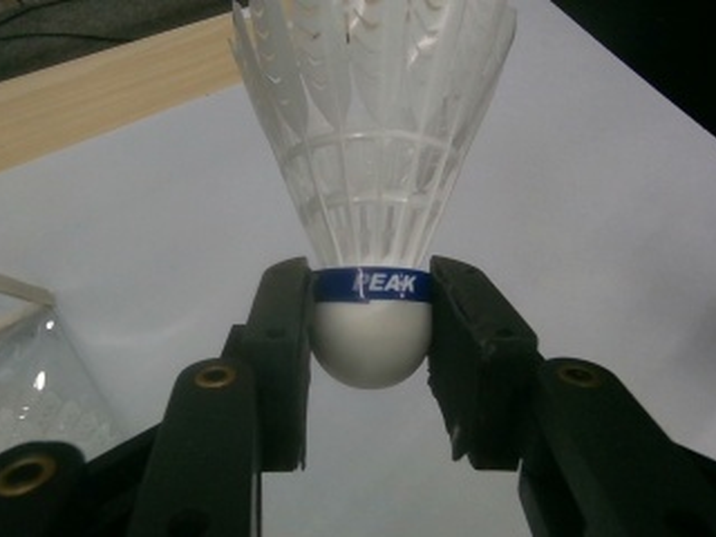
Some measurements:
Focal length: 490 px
How far off is the surface at (368,323) from whoever took this picture in m?
0.09 m.
How far off is the white feather shuttlecock at (374,168) from whoever took this picture in m?
0.08 m.
How far off is the surface at (690,240) from whoever took this picture in m?
0.43 m.
How far off is the surface at (202,247) from whoever took this picture in m?
0.31 m.
How far off is the surface at (213,36) from whoever took this picture in m?
0.44 m.
